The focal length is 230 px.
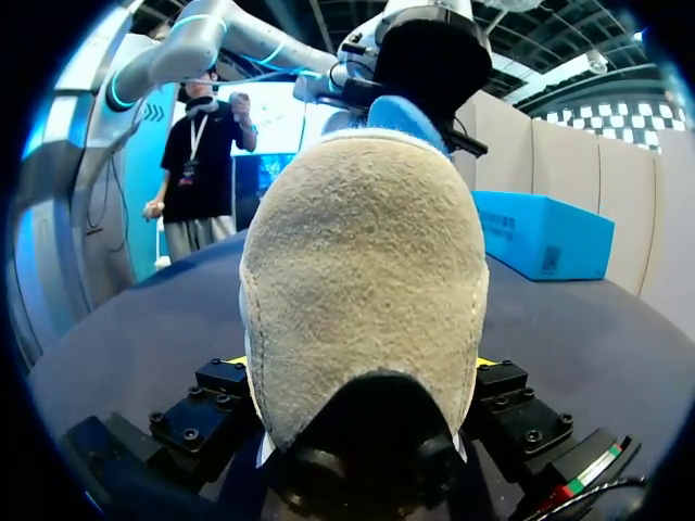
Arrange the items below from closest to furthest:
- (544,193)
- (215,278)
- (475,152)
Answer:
(475,152) < (215,278) < (544,193)

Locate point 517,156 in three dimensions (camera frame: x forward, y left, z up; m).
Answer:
(1.530, -1.387, 0.991)

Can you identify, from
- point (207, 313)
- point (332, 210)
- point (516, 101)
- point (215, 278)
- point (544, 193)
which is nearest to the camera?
point (332, 210)

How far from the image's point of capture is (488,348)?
0.159 m

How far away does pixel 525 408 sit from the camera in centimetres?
4.9

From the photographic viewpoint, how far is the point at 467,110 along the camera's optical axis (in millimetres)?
1384

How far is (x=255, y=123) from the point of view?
4.505ft

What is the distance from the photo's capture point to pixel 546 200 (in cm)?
26.3

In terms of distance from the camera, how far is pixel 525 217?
0.322 meters

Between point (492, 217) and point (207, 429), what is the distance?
20.93 inches

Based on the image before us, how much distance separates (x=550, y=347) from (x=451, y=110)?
0.719 ft

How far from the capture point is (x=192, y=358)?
126mm

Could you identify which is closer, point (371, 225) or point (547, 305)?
point (371, 225)

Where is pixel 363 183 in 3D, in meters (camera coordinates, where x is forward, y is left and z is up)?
(0.052, 0.000, 0.020)

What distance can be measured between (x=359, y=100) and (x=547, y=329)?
0.272m

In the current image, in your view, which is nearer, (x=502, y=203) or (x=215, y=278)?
(x=215, y=278)

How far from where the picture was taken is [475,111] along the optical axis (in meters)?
1.346

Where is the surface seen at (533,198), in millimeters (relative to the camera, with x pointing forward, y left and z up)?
(293, -287, 116)

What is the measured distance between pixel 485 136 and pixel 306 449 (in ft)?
6.650

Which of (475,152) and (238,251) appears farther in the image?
(238,251)

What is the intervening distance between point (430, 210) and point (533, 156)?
246.4cm

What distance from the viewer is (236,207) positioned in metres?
1.657

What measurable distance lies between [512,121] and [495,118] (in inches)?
9.27
